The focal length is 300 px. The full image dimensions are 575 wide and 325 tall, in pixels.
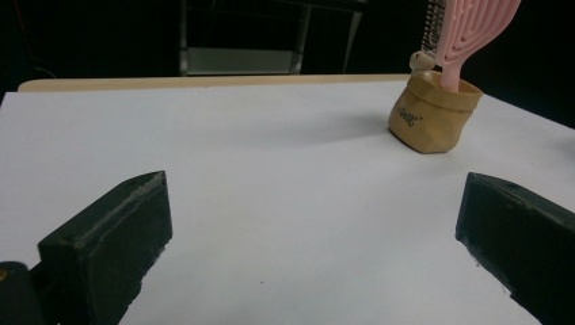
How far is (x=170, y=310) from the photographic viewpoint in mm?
147

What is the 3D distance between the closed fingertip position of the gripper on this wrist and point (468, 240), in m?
0.05

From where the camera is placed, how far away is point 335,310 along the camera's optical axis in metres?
0.16

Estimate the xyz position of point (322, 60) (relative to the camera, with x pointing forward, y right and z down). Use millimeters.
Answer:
(2216, 260, -772)

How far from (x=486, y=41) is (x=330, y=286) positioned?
0.26 m

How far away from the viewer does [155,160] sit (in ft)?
0.82

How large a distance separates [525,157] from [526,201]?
0.41 meters

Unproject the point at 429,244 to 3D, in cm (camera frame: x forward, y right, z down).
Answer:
(22.0, 10.6, 6.2)

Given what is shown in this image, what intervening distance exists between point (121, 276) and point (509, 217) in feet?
0.30

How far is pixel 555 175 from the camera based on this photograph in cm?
36.0

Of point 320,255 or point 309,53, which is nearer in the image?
point 320,255

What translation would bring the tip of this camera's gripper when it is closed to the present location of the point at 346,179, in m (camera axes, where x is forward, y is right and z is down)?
(0.160, 0.045, 0.008)

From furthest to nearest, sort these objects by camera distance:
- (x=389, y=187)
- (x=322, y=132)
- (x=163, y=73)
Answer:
1. (x=163, y=73)
2. (x=322, y=132)
3. (x=389, y=187)

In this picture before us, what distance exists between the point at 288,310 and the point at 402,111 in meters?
0.27

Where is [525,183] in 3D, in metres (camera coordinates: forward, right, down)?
(0.328, 0.268, 0.024)

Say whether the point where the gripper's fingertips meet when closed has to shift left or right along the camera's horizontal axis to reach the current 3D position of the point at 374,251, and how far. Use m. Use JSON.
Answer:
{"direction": "right", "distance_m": 0.051}

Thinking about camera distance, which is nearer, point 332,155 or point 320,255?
point 320,255

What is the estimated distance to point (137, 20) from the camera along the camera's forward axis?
1225 mm

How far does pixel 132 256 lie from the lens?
0.07m

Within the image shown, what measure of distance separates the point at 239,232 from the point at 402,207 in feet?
0.46

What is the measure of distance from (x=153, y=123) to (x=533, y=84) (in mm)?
885

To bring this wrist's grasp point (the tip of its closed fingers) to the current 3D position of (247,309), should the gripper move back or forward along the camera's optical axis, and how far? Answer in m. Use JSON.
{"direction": "forward", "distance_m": 0.041}

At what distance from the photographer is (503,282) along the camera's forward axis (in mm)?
74

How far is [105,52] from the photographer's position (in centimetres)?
125.3

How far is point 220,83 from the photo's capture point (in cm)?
49.1

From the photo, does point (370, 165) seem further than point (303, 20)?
No

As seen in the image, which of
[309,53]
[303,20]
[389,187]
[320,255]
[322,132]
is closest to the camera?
[320,255]
